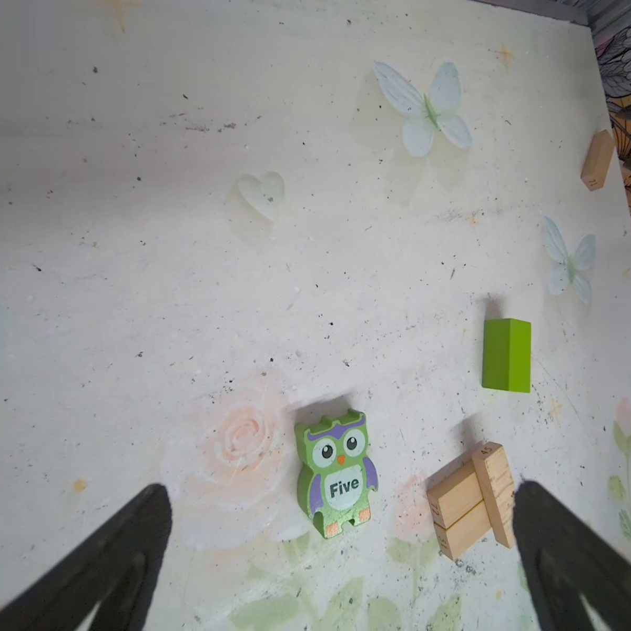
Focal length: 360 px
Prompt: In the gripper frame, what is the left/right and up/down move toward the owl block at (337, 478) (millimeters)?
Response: left by 2, down by 119

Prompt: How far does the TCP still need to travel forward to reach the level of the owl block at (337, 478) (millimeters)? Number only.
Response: 104

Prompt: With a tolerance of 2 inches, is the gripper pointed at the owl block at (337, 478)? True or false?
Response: False.

